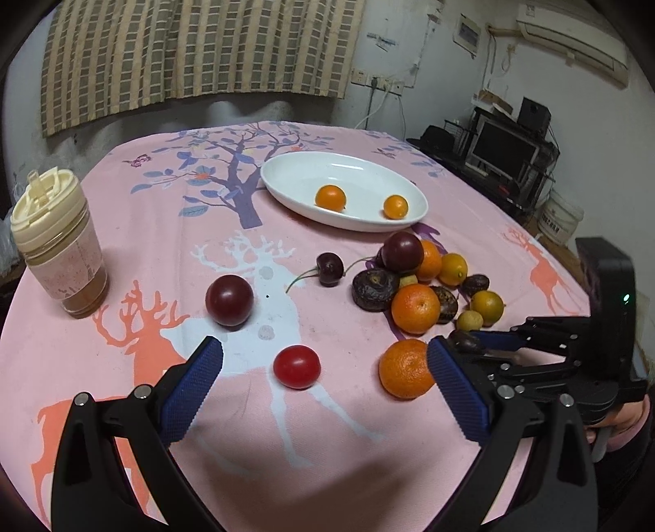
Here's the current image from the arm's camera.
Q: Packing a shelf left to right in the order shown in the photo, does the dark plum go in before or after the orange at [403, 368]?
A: Before.
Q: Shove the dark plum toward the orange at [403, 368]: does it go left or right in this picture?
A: Right.
